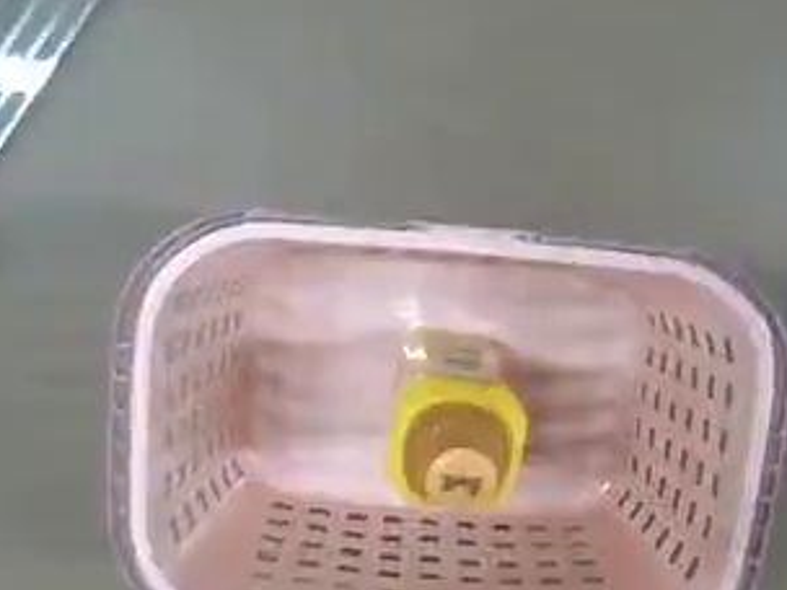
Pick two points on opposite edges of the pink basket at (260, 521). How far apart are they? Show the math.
Actual size ≈ 29.8 cm
Edges: (114, 419), (778, 464)
Apparent size = √((778 - 114)² + (464 - 419)²) = 666 px
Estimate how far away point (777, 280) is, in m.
0.612
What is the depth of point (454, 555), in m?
0.574
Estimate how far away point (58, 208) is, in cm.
58.4
